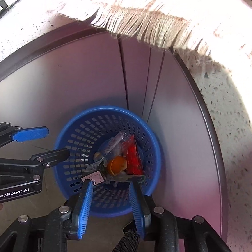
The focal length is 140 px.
Q: wondering how long the peel at (x=118, y=164) is
A: 7.3 cm
Q: Would you mind estimating how wide the peel at (x=118, y=164) is?
A: 5.1 cm
Q: What's the depth to the peel at (x=118, y=164)?
A: 45.9 cm
